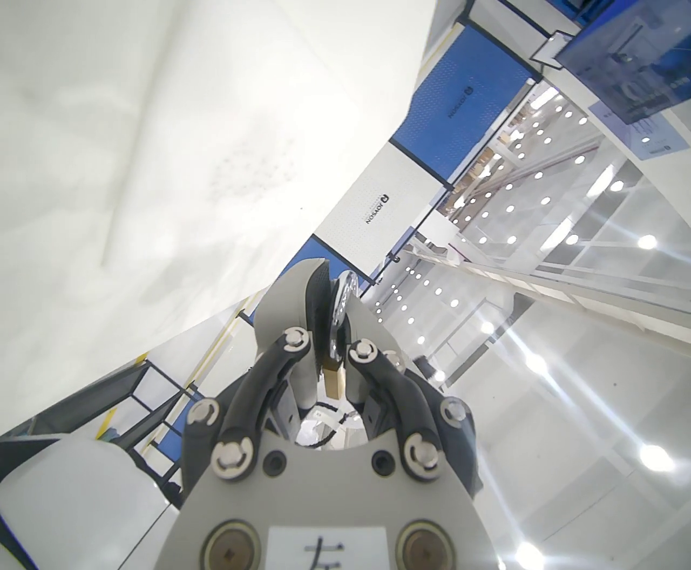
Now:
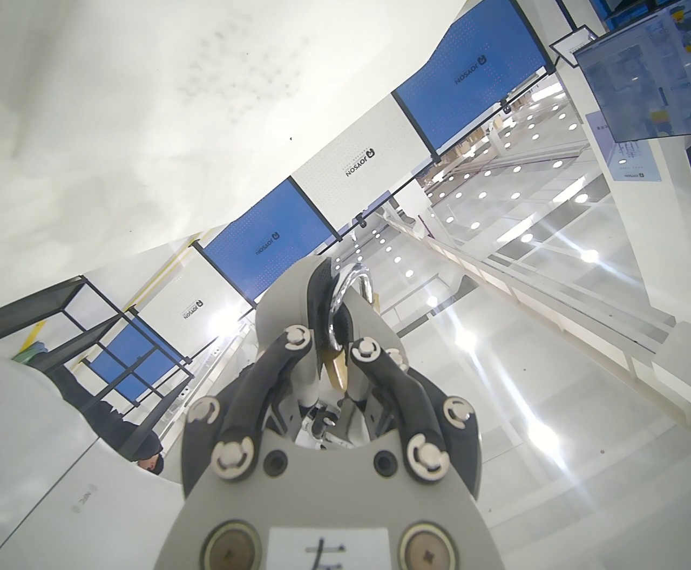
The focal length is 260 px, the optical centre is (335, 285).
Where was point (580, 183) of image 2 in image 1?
[610, 171]
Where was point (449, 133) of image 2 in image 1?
[456, 161]
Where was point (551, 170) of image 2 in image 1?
[575, 167]
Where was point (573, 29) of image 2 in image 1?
[547, 37]
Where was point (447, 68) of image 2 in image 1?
[438, 107]
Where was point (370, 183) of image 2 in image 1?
[391, 224]
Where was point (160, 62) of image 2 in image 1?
[191, 187]
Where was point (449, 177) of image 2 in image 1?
[471, 200]
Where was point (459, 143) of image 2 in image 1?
[471, 166]
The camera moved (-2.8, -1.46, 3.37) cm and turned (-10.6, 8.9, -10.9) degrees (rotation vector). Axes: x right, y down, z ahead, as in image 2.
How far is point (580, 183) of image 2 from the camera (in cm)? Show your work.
Same point in image 1: (610, 171)
Lens distortion: too large to triangulate
Estimated depth ≈ 619.2 cm
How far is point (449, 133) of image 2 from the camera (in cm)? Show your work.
Same point in image 1: (456, 161)
Lens distortion: small
Without the rotation = (456, 161) rotated by (10.6, -8.9, 10.9) degrees = (445, 131)
Disparity in x = 445 - 449 = -4 px, too small to triangulate
Estimated depth ≈ 284.1 cm
